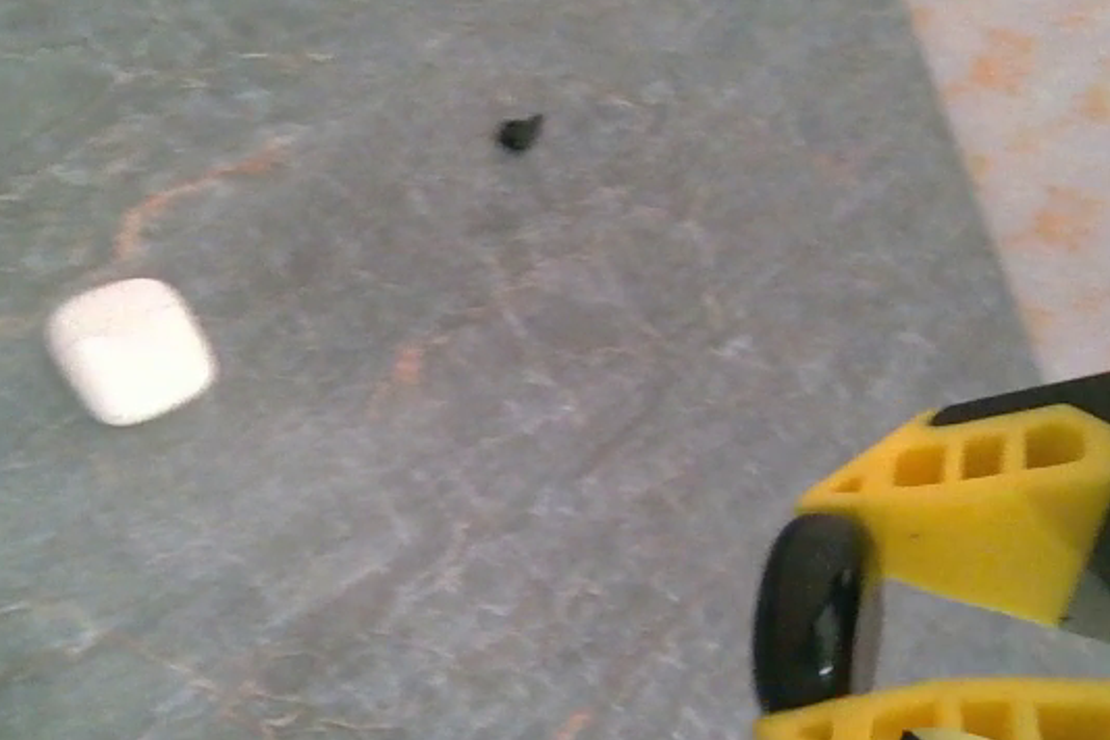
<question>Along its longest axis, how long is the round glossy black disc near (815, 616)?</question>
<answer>About 0.038 m.</answer>
